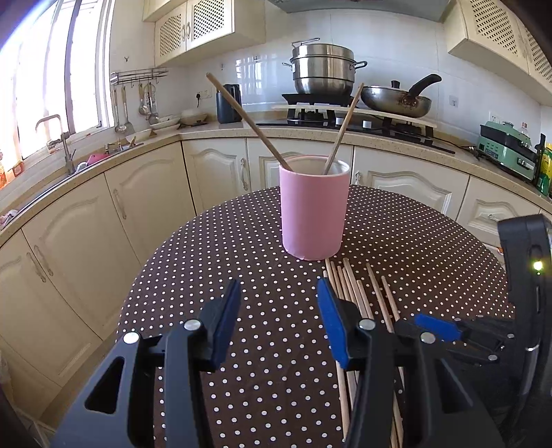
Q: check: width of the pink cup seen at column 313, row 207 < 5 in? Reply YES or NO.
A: YES.
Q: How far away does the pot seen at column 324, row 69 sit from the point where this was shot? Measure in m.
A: 0.648 m.
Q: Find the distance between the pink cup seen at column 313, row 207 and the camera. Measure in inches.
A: 8.7 in.
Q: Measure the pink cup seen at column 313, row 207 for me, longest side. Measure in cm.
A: 13.5 cm.
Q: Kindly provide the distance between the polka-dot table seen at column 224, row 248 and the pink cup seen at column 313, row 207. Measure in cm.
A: 13.7 cm.
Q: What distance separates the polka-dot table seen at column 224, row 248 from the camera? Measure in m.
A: 0.285 m.
